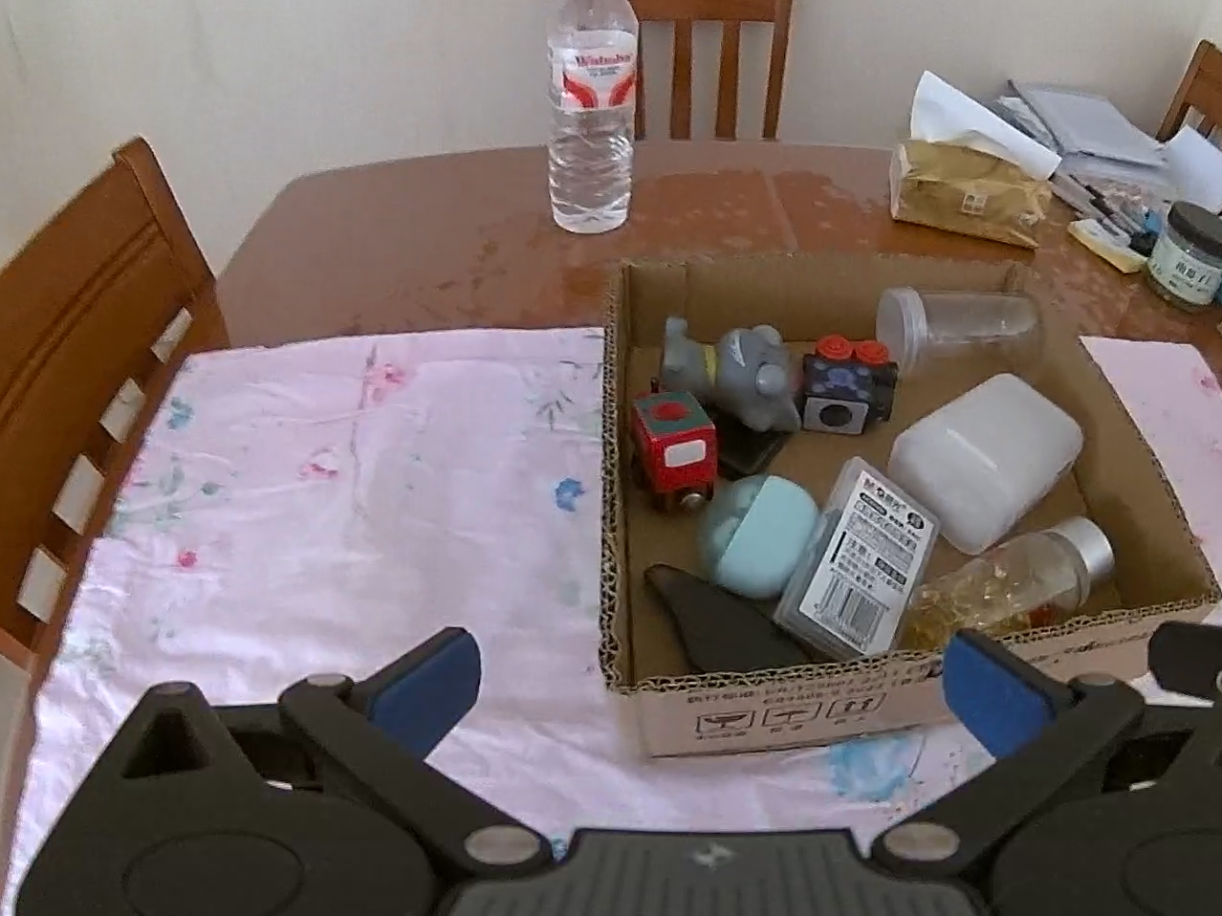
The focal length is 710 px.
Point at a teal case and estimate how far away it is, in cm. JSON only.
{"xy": [754, 537], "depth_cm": 29.8}
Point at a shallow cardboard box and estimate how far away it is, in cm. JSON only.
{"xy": [788, 709], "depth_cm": 23.9}
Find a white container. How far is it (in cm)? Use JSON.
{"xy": [984, 461], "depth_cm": 30.2}
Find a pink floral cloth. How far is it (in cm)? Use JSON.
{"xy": [338, 494], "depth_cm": 34.1}
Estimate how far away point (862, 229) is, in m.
0.549
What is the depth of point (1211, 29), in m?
1.023
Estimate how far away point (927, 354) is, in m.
0.381
